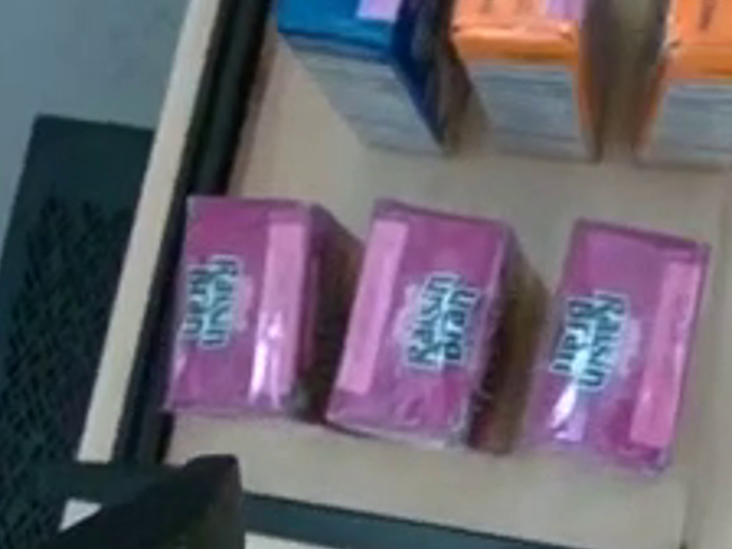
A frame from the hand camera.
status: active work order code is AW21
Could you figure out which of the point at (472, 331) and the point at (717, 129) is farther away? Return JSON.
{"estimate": "point at (717, 129)"}
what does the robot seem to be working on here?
it looks like it's picking or arranging small cereal boxes.
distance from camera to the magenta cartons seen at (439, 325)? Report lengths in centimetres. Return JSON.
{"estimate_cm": 33.3}
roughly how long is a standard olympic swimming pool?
it's 50 metres long.
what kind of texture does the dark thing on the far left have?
a criss-cross mesh pattern
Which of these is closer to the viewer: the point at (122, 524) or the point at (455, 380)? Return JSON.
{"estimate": "point at (122, 524)"}
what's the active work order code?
the active work order code is AW21.
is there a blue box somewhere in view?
yes, there's a blue box near the top.
